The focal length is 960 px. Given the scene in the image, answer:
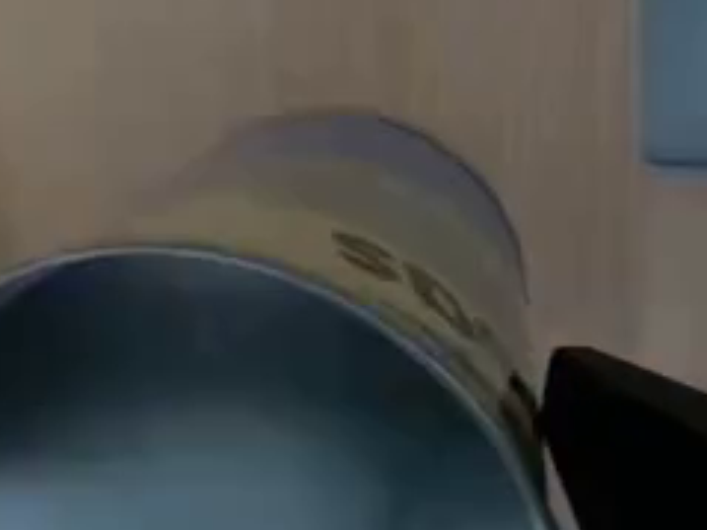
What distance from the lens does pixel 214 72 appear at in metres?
0.319

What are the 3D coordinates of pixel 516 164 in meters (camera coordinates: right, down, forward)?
(0.049, -0.032, 0.316)

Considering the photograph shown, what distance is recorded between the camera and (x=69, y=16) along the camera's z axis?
0.320 meters

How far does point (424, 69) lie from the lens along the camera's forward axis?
312mm

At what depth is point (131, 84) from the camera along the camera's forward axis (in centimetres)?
32.3

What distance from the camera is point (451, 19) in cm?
30.7

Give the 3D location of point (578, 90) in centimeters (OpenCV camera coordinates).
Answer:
(6.6, -5.3, 30.9)

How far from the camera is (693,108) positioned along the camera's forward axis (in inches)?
11.17

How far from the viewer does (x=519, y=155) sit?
315 mm

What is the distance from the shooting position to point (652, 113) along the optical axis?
0.284 m

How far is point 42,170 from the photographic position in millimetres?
334

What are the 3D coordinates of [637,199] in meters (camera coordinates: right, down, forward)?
(0.084, -0.020, 0.315)
